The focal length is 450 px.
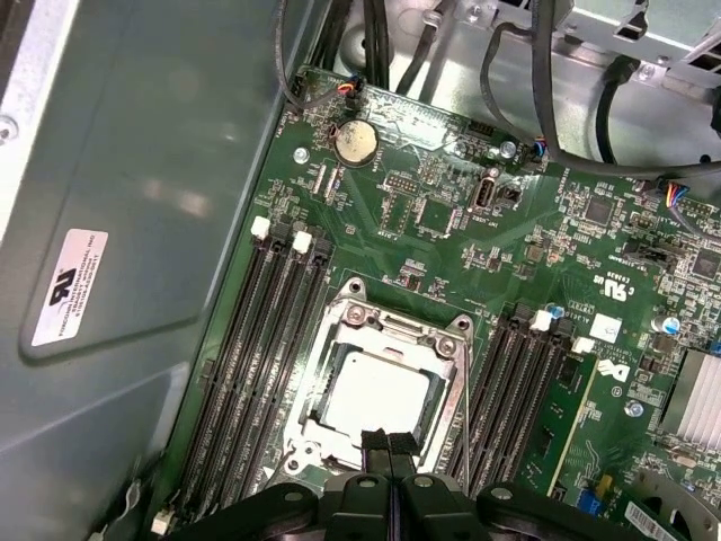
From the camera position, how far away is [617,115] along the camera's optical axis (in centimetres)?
22.8

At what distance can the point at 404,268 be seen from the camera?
219 millimetres

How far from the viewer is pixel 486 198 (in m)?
0.21

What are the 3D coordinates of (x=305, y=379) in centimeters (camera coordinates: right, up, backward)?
(-2.7, -5.0, -21.9)

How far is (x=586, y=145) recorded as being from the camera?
0.749 ft

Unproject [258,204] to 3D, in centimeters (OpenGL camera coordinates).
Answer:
(-5.1, 3.6, -22.1)

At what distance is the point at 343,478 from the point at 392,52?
0.21 meters

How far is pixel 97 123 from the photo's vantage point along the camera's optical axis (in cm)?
10.2

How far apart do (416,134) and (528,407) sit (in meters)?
0.14

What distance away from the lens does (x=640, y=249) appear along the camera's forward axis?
0.20 meters

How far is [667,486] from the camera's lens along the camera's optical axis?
17.8 centimetres

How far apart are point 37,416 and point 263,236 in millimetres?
111

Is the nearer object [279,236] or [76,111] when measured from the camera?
[76,111]

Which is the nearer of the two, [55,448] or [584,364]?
[55,448]

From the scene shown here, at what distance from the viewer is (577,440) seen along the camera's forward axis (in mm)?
218

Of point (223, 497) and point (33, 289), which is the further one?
point (223, 497)

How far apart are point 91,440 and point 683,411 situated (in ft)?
0.82
